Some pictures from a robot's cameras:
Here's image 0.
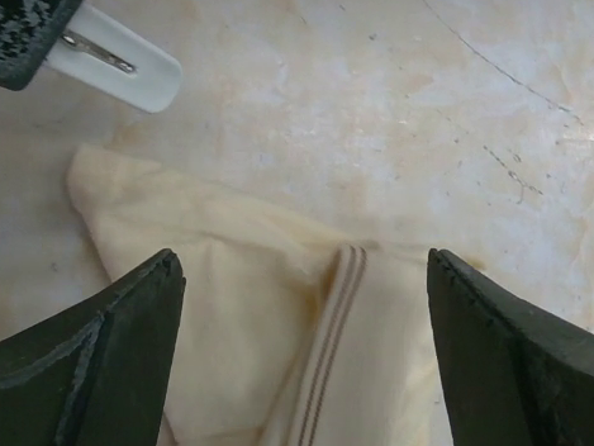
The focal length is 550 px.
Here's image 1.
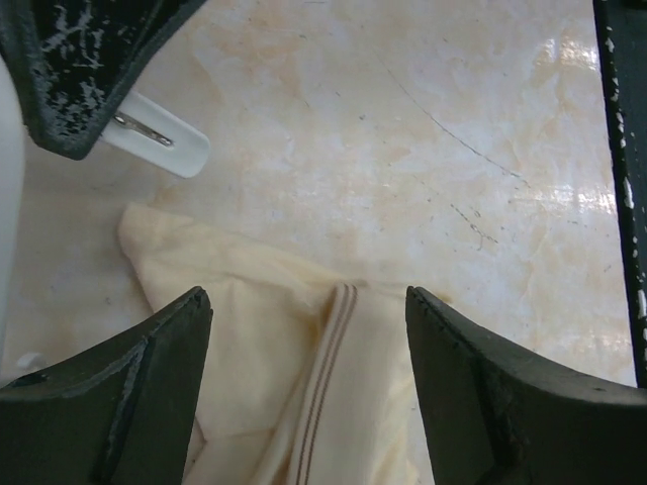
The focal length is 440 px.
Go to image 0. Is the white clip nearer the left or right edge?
Left.
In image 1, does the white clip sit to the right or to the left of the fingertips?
Left.
